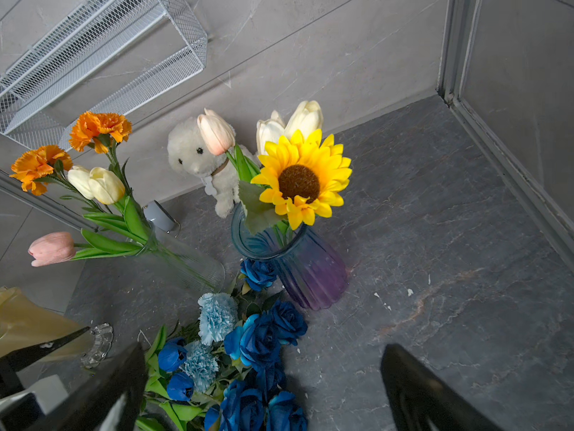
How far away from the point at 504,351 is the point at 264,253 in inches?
12.50

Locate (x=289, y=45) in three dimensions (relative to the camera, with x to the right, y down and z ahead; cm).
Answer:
(0.2, -31.8, 48.6)

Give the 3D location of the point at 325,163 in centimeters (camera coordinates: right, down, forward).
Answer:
(2.9, -3.8, 19.1)

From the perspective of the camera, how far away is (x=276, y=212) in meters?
0.178

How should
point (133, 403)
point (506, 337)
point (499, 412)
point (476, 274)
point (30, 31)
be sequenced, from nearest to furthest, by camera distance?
point (133, 403) → point (499, 412) → point (506, 337) → point (476, 274) → point (30, 31)

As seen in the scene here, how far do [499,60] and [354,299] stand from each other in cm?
44.4

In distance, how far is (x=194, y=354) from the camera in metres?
0.363

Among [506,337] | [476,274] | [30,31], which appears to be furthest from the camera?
[30,31]

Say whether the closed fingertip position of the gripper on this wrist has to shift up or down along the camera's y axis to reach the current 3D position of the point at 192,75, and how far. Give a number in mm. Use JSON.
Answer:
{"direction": "up", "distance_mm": 272}

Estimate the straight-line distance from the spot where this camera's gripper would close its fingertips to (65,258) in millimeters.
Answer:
325

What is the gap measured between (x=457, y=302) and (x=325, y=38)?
0.487 meters

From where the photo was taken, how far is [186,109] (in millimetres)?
556

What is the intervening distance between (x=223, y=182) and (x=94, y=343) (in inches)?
18.81

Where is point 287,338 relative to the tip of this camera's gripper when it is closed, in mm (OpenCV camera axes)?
(5, 131, 288)

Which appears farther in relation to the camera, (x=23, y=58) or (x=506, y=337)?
(x=23, y=58)

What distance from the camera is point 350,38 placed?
1.606 feet

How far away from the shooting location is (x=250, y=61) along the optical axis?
0.498m

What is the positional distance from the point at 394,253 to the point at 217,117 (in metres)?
0.345

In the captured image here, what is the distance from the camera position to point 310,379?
372mm

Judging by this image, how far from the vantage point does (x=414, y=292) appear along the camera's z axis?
15.10 inches

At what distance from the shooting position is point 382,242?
17.26 inches

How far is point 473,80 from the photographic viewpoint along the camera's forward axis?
1.688ft

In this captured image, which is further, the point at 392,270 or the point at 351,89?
the point at 351,89

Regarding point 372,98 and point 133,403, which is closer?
point 133,403

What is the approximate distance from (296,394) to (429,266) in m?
0.275

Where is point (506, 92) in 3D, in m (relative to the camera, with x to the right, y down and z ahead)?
(0.369, -0.194, 0.439)

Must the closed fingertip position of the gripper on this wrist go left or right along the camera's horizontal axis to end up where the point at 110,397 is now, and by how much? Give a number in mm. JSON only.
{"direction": "left", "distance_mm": 44}
